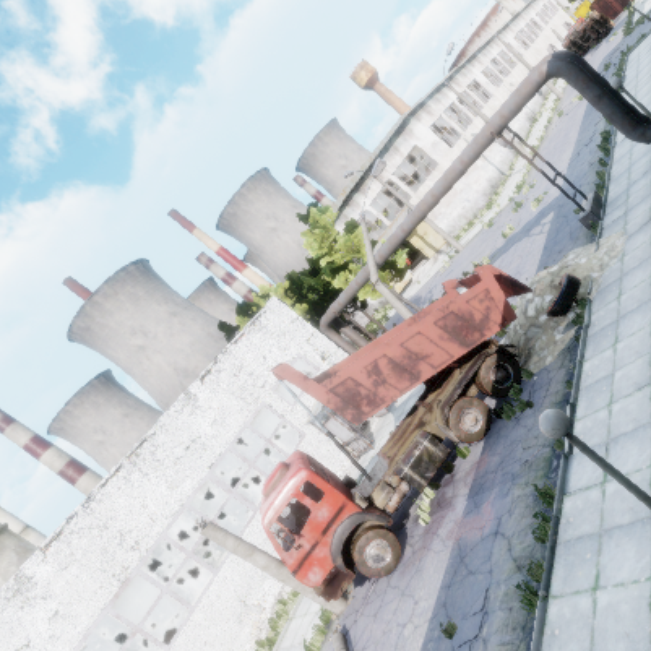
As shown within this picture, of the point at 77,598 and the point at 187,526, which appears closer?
the point at 77,598

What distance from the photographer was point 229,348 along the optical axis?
80.3 ft

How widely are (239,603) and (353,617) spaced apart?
6731 mm

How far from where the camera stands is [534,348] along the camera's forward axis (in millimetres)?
14942

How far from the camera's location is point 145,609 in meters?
23.9

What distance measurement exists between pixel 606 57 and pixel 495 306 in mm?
40863

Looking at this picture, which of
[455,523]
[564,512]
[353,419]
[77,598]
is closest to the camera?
[564,512]

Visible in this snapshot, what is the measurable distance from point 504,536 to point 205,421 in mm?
14469

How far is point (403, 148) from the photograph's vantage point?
4285 centimetres

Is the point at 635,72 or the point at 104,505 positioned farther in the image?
the point at 635,72

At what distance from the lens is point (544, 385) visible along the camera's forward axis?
13.3m

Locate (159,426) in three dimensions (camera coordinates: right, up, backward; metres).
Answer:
(-6.29, -3.91, -21.36)

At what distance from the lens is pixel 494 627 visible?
9092mm

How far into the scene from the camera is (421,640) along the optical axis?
10795mm

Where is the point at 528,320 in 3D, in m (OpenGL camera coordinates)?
(6.48, 0.16, -15.78)

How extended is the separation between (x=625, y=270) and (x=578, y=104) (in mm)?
31187

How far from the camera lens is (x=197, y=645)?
1818 cm

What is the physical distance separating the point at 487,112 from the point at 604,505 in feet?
159

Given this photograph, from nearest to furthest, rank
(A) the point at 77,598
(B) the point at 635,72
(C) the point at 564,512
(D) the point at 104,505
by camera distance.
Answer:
1. (C) the point at 564,512
2. (A) the point at 77,598
3. (D) the point at 104,505
4. (B) the point at 635,72

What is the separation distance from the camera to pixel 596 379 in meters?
11.3

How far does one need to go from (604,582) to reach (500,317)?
26.3ft

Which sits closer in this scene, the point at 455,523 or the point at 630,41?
the point at 455,523

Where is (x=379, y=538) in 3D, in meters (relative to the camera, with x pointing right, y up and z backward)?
(1.50, -5.63, -13.82)
